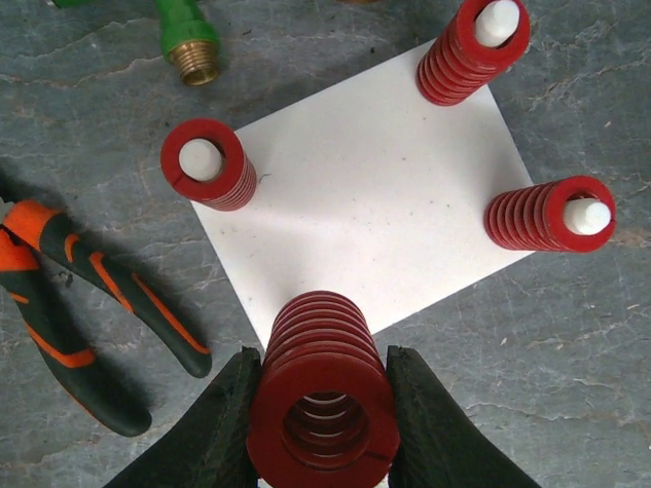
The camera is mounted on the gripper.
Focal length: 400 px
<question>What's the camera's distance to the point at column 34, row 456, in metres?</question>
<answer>Around 0.207 m.</answer>
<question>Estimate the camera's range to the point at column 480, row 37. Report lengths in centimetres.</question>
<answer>Approximately 15.1 cm.</answer>
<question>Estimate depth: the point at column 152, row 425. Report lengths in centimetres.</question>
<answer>Depth: 21.0 cm.</answer>
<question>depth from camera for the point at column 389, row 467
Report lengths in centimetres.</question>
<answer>8.4 cm.</answer>
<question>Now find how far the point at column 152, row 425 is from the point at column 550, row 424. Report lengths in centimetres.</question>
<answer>I'd say 22.1 cm.</answer>
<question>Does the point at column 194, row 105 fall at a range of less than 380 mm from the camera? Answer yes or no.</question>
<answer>Yes.</answer>
